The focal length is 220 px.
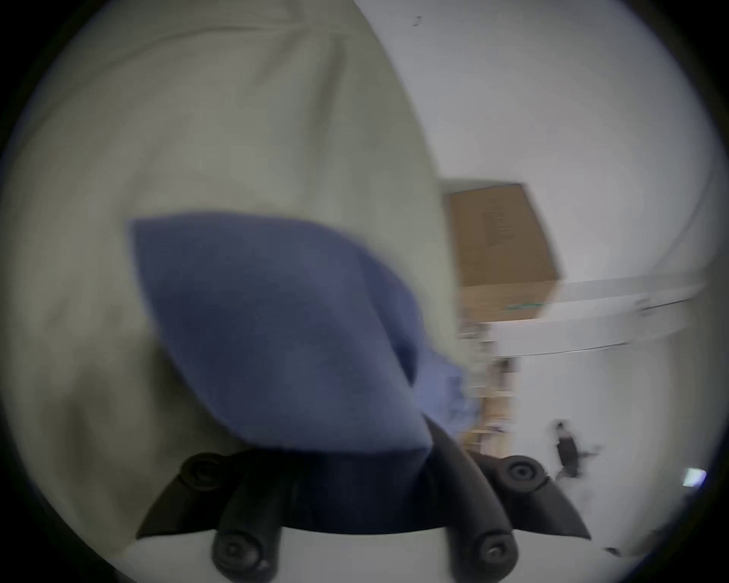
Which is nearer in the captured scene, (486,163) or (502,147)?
(502,147)

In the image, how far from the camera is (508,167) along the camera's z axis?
83.6 cm

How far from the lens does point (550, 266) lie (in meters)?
0.712

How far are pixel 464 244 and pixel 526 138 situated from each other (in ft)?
2.121

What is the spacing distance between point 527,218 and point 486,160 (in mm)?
359

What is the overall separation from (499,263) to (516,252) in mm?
108

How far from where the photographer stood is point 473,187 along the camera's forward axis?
1016 mm

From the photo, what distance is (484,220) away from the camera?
960 mm

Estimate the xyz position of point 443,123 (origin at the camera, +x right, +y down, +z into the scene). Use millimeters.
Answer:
(348, -748, 721)

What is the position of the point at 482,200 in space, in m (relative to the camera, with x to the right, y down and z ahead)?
(0.650, -0.506, 1.009)

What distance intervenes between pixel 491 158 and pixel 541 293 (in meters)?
0.696

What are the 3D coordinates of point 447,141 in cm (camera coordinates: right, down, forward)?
(38.7, -70.8, 80.4)

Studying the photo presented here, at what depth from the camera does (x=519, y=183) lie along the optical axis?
35.40 inches

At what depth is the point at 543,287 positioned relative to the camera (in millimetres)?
713

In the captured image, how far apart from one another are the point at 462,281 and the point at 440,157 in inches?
24.50

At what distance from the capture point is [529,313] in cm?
96.3

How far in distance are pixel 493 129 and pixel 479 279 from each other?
27.89 inches

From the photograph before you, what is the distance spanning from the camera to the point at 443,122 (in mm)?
715

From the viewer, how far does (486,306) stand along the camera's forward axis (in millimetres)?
959
